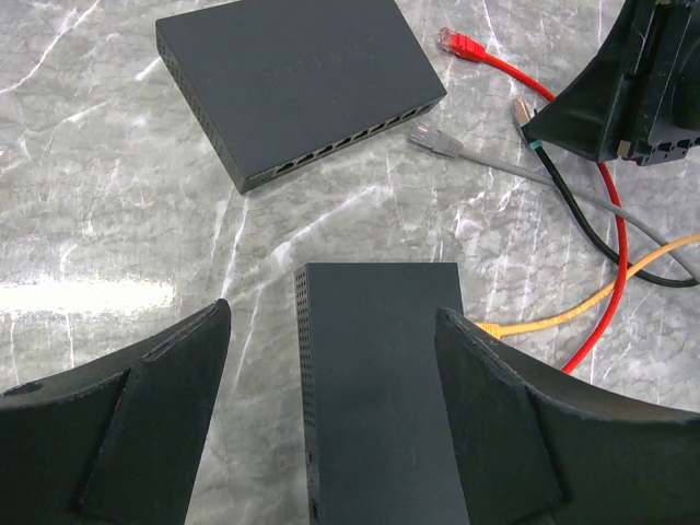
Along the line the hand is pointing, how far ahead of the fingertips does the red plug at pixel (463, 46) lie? 10.2 inches.
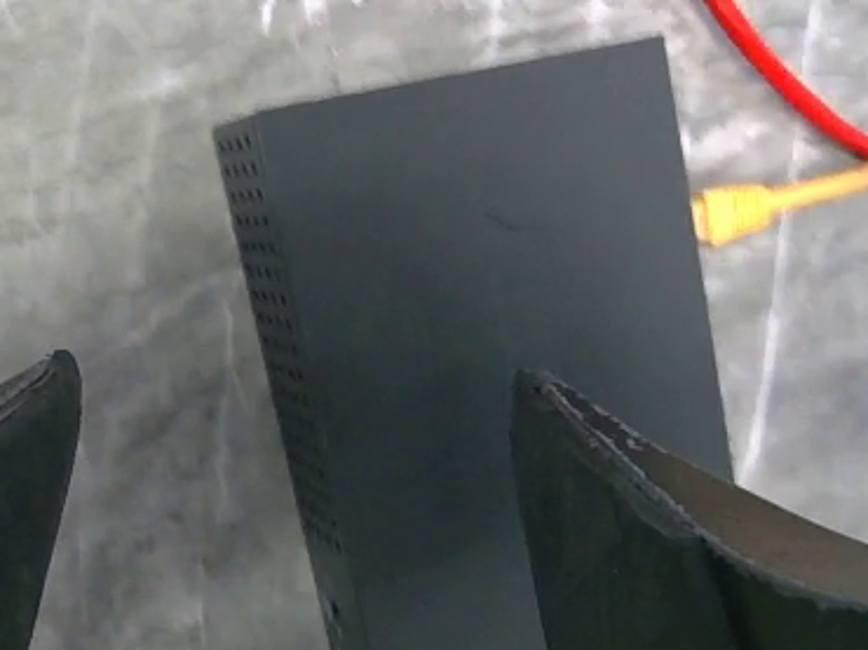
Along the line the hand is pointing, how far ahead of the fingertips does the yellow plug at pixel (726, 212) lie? 2.9 inches.
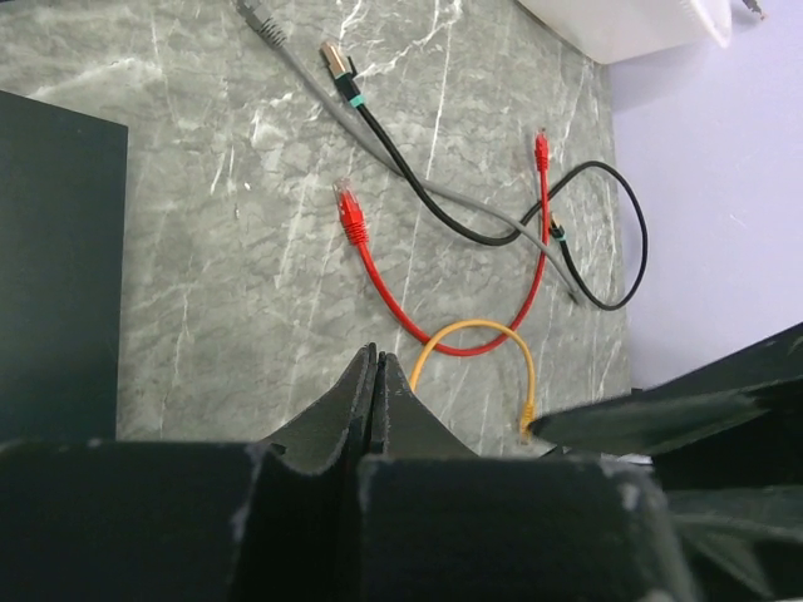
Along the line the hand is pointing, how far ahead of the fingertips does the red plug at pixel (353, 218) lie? 6.5 inches.
